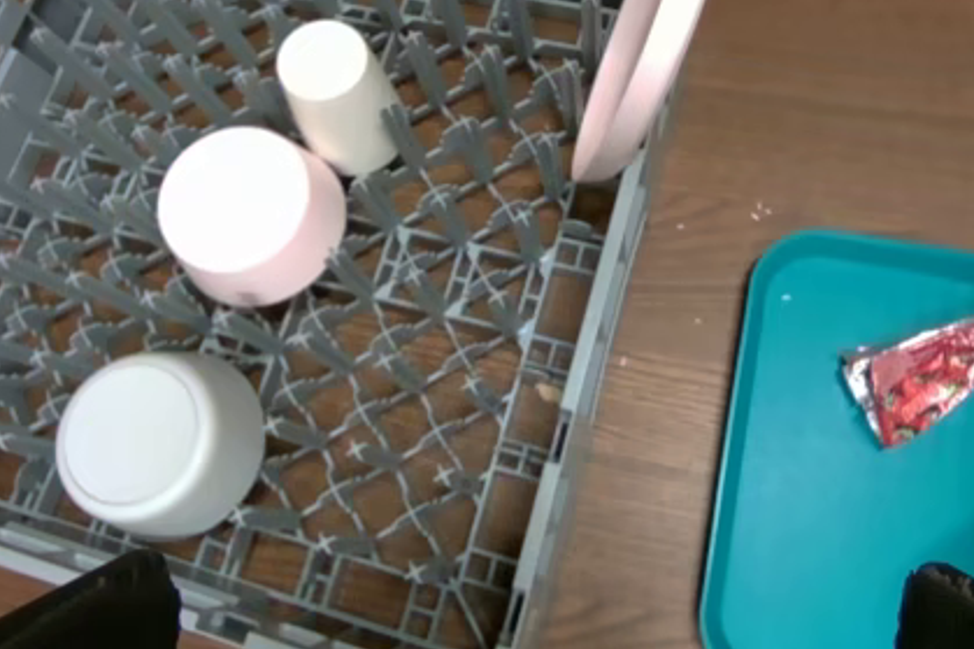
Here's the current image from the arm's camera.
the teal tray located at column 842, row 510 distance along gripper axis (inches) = 12
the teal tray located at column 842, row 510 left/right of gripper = right
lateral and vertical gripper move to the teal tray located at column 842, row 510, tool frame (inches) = right 8, down 10
